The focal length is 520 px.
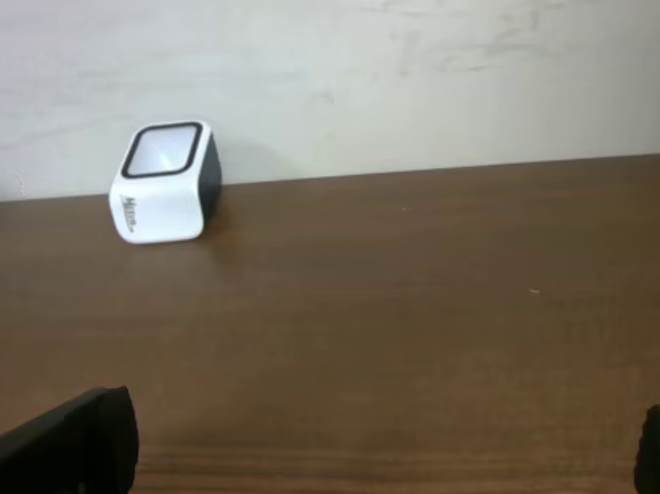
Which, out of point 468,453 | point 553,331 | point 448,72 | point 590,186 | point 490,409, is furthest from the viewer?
point 448,72

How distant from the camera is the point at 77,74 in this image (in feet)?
2.019

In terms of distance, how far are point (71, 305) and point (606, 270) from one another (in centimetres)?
45.3

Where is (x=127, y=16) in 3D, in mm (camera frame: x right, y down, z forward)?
(-216, -249, 575)

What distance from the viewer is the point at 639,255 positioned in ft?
1.352

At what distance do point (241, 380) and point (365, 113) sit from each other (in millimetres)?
355

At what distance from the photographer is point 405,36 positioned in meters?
0.549

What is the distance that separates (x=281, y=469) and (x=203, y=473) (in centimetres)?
4.4

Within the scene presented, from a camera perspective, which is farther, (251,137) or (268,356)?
(251,137)

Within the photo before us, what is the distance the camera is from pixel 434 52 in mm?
553

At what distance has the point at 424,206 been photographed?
544 mm

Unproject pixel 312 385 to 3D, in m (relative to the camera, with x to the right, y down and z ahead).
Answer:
(-0.010, 0.091, 0.346)

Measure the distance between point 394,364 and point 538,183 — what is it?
0.313 metres

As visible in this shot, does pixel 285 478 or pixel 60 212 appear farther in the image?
pixel 60 212

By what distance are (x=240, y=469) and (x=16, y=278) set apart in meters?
0.355

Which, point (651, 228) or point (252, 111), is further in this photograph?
point (252, 111)

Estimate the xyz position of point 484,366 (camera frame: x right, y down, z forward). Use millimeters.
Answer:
(102, 78, 336)

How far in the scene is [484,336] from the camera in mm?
360

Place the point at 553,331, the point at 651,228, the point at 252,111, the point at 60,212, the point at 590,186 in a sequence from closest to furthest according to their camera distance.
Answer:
the point at 553,331 < the point at 651,228 < the point at 590,186 < the point at 252,111 < the point at 60,212

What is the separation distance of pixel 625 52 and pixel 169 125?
1.664ft

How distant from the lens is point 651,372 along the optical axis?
0.308 metres

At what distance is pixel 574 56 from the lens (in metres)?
0.537

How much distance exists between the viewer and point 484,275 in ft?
1.388
